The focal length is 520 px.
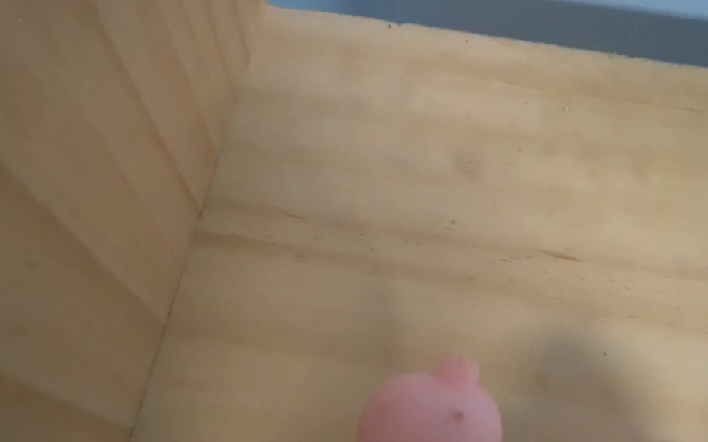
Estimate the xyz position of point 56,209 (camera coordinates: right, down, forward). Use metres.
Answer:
(-0.049, -0.002, 0.092)

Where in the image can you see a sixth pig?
(422, 431)

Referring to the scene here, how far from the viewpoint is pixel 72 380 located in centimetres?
10.3

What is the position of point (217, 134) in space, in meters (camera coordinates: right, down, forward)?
(-0.038, -0.023, 0.152)

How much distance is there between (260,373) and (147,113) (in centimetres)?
6.2

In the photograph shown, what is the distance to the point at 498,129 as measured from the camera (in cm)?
15.9

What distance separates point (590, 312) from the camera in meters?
0.136

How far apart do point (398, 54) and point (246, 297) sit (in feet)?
0.288

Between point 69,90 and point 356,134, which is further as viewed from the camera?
point 356,134

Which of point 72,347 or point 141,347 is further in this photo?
point 141,347

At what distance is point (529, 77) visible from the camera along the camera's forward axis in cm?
16.7

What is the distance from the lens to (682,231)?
145 millimetres

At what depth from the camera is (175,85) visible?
4.86 inches

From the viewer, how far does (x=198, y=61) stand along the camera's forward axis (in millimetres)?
132

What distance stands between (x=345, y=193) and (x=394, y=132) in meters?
0.025

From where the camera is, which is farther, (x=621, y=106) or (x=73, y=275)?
(x=621, y=106)

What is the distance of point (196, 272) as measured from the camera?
0.143m

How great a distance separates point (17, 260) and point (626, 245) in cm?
14.1
